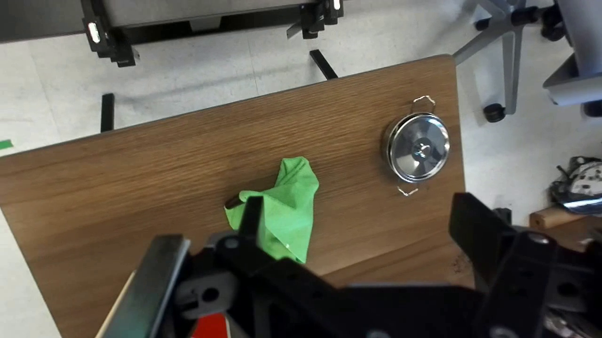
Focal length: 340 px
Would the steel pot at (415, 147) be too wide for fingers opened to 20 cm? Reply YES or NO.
NO
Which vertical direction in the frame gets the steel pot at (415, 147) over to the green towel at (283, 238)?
Down
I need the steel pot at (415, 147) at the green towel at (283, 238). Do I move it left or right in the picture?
Left
